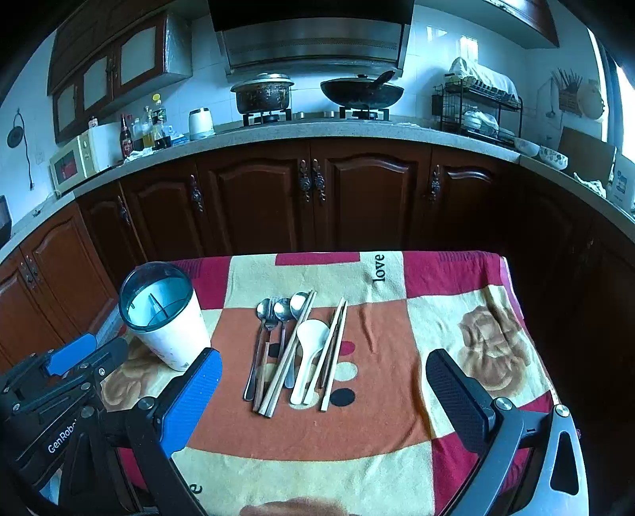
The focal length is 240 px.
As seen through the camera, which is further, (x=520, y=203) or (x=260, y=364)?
(x=520, y=203)

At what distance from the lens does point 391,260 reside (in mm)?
448

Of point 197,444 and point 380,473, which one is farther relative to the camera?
point 197,444

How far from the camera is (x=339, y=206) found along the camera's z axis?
0.792 meters

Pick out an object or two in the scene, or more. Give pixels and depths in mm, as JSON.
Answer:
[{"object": "blanket-covered worktop", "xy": [457, 318], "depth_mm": 389}]

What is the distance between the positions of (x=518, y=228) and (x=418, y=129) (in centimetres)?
52.4

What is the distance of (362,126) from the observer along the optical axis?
1.996 feet

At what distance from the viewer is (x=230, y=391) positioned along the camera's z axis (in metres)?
0.307

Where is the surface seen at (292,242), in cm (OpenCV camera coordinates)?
(-10.0, -14.2, 88.2)

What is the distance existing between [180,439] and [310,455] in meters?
0.234

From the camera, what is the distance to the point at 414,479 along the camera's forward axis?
20.1 cm

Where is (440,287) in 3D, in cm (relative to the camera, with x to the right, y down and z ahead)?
(23.0, 1.3, 42.7)

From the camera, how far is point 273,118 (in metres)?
0.808

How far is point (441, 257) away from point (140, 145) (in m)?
1.351

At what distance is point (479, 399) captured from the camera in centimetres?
6.6

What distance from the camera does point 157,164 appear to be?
0.668 metres

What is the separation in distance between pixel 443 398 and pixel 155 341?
319mm

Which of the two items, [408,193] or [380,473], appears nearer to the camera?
[380,473]
